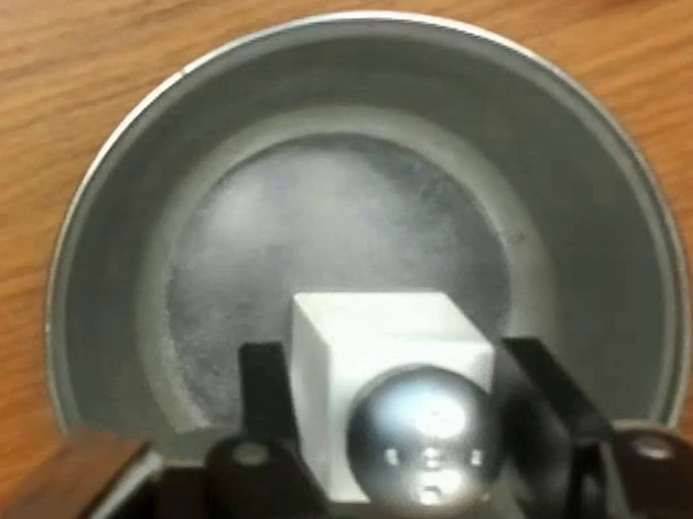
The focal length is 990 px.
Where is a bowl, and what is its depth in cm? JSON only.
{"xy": [99, 353], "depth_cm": 19.5}
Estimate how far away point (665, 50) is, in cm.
22.2
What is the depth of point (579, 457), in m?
0.134
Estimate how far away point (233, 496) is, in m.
0.115
